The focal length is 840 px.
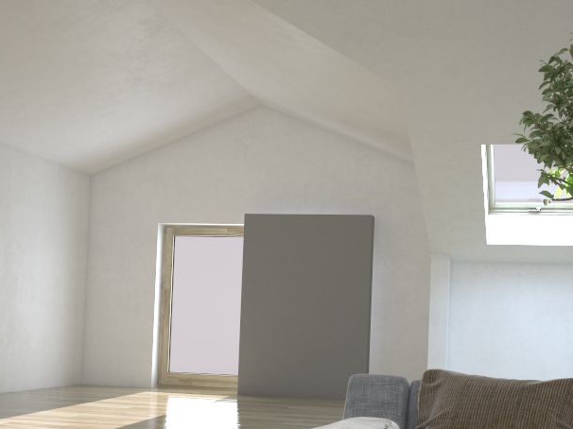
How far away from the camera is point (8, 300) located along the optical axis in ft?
31.9

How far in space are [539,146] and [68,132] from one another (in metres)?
7.74

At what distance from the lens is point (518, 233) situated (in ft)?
28.6

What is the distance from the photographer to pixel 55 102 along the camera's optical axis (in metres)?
9.17

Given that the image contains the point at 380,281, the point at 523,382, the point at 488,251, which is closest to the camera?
the point at 523,382

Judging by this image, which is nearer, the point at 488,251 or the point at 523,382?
the point at 523,382

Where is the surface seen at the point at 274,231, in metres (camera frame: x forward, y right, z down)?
(10.43, -0.14, 0.21)

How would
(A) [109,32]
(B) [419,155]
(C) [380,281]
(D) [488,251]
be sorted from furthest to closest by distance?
(C) [380,281] → (D) [488,251] → (A) [109,32] → (B) [419,155]

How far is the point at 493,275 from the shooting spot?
9.10 metres

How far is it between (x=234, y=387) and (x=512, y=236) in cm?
421

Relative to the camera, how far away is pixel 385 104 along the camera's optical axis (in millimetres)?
7605

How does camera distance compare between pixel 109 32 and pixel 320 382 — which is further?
pixel 320 382

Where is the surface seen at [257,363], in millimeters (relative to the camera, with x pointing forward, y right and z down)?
(10246, -357, 1827)

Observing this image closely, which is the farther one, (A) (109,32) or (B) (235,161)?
(B) (235,161)

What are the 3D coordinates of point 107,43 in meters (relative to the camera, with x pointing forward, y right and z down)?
(8.33, -1.67, -1.59)

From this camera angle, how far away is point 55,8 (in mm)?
7492

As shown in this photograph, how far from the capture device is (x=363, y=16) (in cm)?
612

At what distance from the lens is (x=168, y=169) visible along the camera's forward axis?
11.3 m

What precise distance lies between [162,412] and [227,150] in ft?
13.7

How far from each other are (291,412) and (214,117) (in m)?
4.28

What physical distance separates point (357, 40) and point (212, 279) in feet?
17.8

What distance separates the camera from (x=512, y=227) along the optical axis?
28.7ft

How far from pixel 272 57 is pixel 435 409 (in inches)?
221
